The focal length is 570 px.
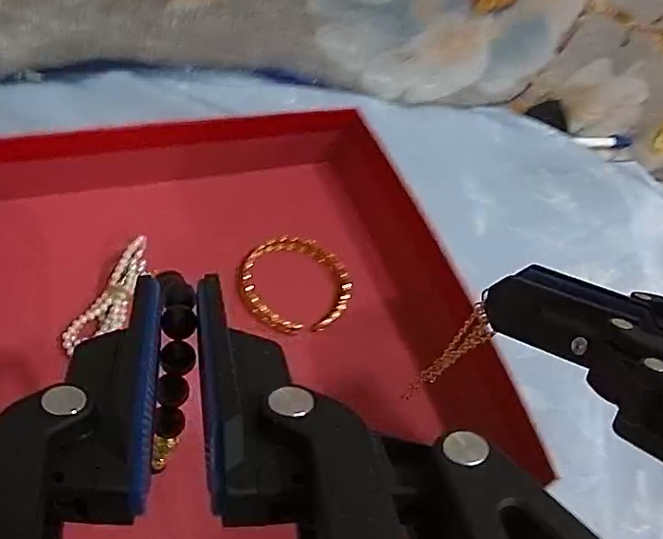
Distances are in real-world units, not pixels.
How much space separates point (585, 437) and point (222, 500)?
0.332 meters

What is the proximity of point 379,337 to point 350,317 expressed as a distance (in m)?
0.019

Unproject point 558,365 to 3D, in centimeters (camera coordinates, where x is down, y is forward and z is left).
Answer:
(6.9, 35.5, -15.3)

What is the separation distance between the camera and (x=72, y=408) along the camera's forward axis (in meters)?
0.072

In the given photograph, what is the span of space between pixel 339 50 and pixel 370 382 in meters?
0.232

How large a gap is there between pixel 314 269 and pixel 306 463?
0.244 m

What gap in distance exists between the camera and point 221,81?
0.373 metres

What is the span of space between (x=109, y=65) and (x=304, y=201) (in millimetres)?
164

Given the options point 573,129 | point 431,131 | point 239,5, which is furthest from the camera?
point 573,129

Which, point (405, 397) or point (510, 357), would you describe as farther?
point (510, 357)

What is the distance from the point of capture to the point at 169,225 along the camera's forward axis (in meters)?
0.294

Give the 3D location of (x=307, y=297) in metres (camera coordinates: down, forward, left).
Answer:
(0.015, 0.307, 0.013)

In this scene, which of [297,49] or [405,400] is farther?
[297,49]

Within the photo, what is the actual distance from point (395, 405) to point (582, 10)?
32.8 centimetres

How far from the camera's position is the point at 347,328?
0.307 metres

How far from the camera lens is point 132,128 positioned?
0.261 metres

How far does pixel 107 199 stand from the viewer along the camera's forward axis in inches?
11.25

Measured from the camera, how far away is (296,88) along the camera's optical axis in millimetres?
395

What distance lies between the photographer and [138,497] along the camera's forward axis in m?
0.066

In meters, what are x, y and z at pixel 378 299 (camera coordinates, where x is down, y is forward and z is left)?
(0.017, 0.325, -0.027)

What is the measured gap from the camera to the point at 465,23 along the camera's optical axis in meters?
0.380

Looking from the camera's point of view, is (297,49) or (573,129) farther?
(573,129)

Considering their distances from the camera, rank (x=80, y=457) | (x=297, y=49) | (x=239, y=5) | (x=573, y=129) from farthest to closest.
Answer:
(x=573, y=129) → (x=297, y=49) → (x=239, y=5) → (x=80, y=457)
